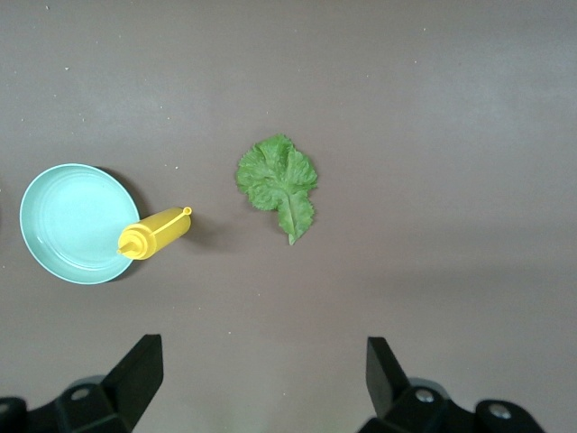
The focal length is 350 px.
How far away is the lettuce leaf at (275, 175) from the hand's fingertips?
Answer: 39.6 cm
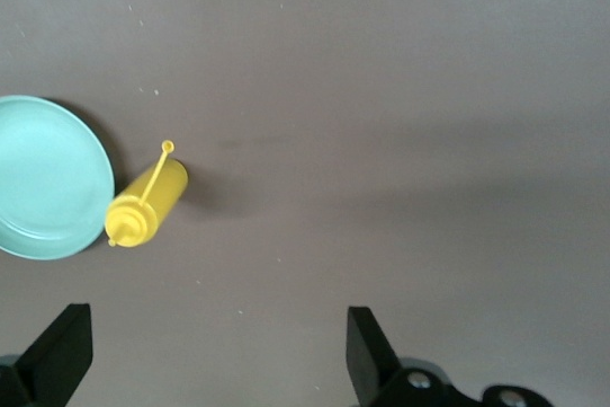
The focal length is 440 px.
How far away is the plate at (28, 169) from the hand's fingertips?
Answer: 44.6 cm
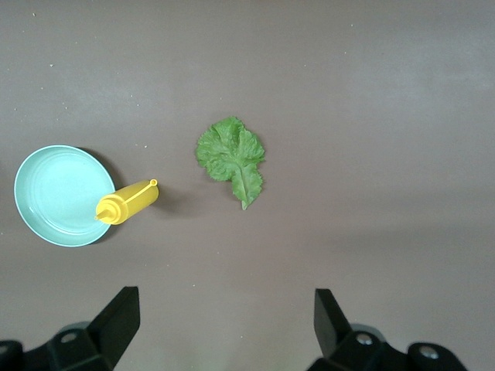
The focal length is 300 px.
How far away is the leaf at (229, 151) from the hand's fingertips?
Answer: 40.3 cm
